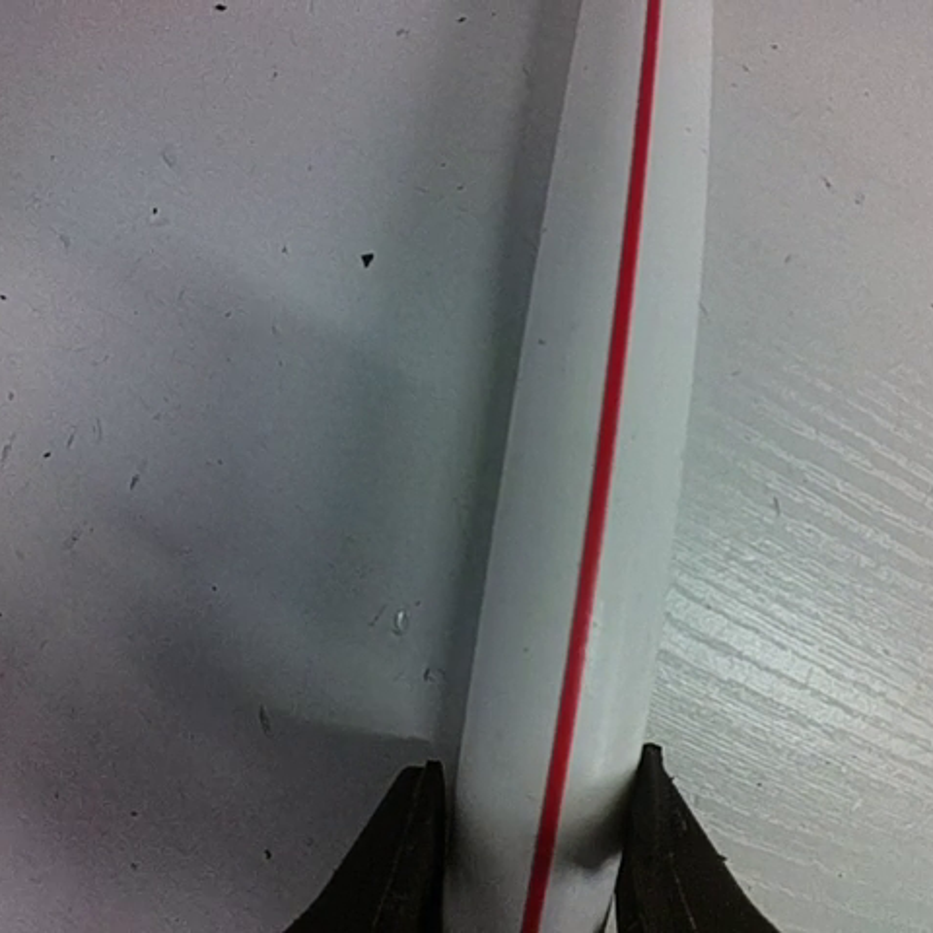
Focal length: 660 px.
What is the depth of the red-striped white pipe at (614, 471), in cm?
10.2
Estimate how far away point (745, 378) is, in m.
0.11
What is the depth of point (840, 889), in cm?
9.5
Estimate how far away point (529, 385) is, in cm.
10.2
